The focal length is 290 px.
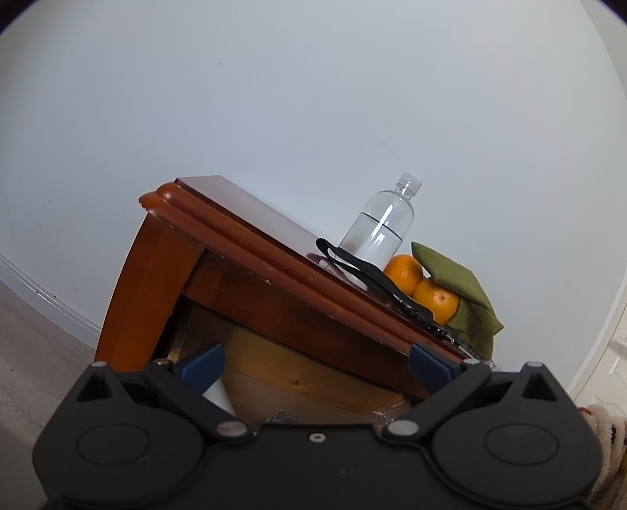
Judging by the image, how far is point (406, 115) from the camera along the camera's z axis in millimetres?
580

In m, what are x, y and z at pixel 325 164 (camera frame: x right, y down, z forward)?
(0.015, -0.232, 0.587)

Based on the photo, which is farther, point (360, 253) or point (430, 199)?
point (430, 199)

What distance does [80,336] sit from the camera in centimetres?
55.0

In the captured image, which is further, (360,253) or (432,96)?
(432,96)

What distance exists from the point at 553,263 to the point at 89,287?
1.51 m

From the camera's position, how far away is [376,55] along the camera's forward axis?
1.685 feet

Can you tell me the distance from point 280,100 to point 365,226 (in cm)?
38.4

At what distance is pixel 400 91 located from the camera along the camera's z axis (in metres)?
0.56

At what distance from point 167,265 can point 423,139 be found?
0.65m

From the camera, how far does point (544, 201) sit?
0.74 meters

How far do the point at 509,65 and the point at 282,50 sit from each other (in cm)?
69.1

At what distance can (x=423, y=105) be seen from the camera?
577mm

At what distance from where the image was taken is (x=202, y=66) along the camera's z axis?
1.483ft

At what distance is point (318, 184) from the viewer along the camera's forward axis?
59.9 centimetres

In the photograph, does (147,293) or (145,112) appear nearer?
(147,293)

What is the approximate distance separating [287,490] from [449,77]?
0.83 metres

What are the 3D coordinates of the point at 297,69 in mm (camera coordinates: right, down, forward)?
(-45, -434, 500)

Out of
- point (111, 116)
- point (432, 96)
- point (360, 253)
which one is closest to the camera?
point (360, 253)

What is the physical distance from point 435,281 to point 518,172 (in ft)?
2.23

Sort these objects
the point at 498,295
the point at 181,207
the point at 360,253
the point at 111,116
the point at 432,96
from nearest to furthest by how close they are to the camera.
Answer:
the point at 181,207, the point at 360,253, the point at 111,116, the point at 432,96, the point at 498,295

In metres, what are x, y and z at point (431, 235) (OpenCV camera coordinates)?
(0.289, -0.099, 0.695)

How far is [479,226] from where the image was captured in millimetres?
719
